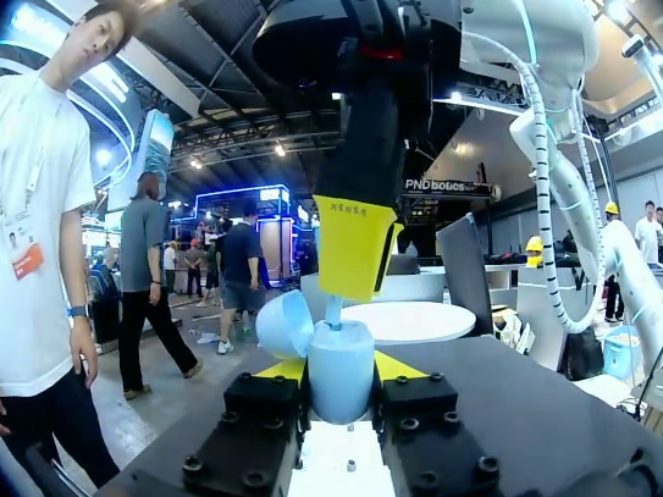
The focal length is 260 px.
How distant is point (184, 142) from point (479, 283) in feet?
22.027

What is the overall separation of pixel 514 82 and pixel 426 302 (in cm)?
282.9

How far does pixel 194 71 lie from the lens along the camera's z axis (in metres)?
3.652

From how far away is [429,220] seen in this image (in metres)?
5.786

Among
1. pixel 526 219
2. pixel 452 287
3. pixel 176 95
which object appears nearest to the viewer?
pixel 452 287

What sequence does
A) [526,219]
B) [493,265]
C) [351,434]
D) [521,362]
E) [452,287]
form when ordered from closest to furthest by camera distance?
[351,434], [521,362], [452,287], [493,265], [526,219]

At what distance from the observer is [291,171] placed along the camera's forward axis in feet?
20.158

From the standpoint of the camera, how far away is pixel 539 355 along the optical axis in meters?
1.398

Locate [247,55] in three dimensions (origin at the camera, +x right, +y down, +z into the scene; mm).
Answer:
(-1524, -3436, 3444)

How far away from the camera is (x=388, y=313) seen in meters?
1.142

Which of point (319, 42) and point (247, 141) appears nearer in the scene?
point (319, 42)

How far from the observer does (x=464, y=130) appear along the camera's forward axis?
502.3cm

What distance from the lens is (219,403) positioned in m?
0.346

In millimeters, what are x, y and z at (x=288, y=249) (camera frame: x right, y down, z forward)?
(-907, 24, 5416)

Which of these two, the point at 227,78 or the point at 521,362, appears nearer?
the point at 521,362

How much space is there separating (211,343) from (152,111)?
2.991 meters

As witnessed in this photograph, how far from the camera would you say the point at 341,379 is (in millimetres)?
85

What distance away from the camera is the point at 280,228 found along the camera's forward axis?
546.8 cm

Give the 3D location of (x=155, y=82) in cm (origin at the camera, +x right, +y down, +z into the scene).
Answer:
(-227.2, -214.6, 219.6)

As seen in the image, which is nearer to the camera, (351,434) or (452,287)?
(351,434)

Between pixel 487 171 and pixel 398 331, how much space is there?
5743 millimetres

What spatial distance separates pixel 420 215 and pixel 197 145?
565.4 centimetres

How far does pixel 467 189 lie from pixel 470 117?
1720mm
